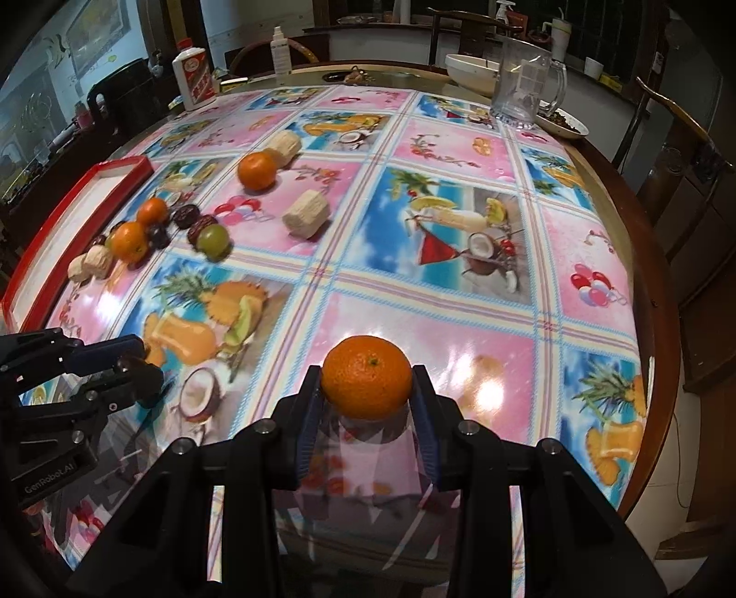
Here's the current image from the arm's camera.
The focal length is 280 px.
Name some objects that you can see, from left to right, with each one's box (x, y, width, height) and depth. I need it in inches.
1. dark purple grape: [147, 224, 24, 26], 7.5 in
2. green grape: [196, 224, 34, 35], 6.9 in
3. beige cylindrical chunk: [264, 131, 38, 37], 9.1 in
4. beige cylindrical chunk: [282, 190, 48, 49], 6.9 in
5. white plate: [535, 101, 54, 38], 14.1 in

